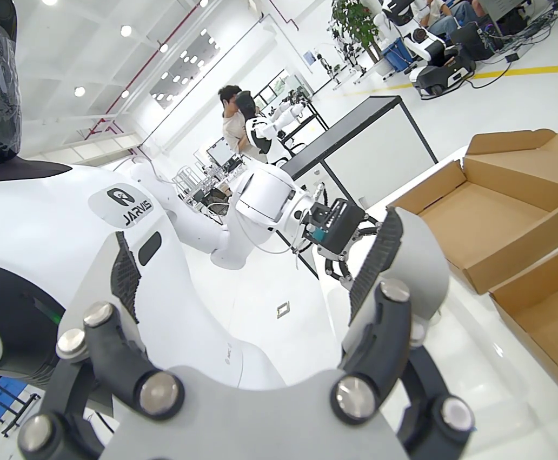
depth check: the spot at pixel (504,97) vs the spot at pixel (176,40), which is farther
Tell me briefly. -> The spot at pixel (176,40), I'd say.
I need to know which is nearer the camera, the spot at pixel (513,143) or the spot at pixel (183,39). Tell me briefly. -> The spot at pixel (513,143), I think.
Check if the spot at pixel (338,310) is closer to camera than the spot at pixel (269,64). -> yes
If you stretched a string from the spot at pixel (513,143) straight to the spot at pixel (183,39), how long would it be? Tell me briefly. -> Just about 6.37 m.
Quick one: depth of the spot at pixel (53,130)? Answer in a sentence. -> The camera is 4.45 m from the spot at pixel (53,130).
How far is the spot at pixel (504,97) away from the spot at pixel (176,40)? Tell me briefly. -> Close to 5.77 m.
